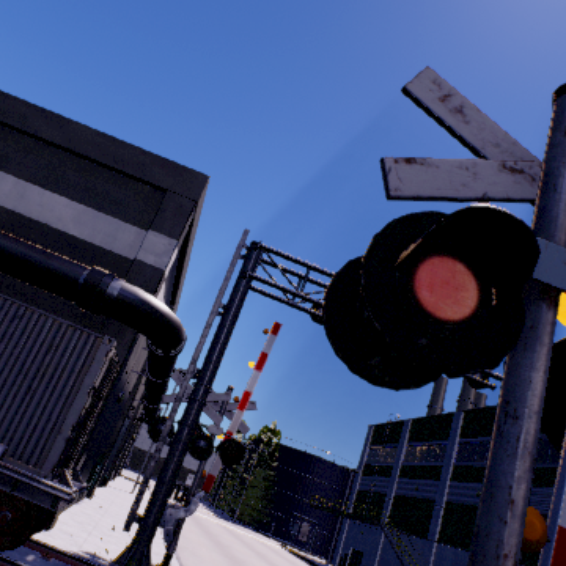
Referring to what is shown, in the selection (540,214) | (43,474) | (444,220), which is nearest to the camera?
(444,220)

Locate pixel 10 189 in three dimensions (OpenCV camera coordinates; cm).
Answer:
(-821, -280, 1409)

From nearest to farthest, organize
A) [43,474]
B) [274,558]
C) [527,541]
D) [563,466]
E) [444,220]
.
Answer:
[444,220] < [527,541] < [563,466] < [43,474] < [274,558]

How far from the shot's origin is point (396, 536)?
39.5m

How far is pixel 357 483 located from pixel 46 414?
166 feet

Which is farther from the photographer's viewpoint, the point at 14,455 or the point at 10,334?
the point at 10,334

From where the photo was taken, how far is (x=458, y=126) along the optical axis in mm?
3256

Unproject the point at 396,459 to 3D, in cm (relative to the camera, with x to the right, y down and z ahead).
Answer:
(1008, 1646, 4810)

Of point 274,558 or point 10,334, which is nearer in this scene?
point 10,334

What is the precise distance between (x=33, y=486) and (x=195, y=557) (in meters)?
14.4

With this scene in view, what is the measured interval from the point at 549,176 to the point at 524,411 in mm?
1348

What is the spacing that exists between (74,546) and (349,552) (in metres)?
44.6

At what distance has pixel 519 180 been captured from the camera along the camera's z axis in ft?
10.4

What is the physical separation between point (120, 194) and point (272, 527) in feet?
202

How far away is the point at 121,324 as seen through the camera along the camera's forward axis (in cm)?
1347

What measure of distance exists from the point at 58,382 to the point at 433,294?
25.7ft

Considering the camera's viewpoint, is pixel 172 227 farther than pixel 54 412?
Yes

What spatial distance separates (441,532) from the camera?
38009 mm

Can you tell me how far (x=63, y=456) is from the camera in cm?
856

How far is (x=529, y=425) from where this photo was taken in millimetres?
2447

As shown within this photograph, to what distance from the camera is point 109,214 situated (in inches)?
578

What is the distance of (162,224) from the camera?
48.6ft

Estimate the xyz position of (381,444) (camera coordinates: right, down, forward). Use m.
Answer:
(9.56, 16.60, 52.98)
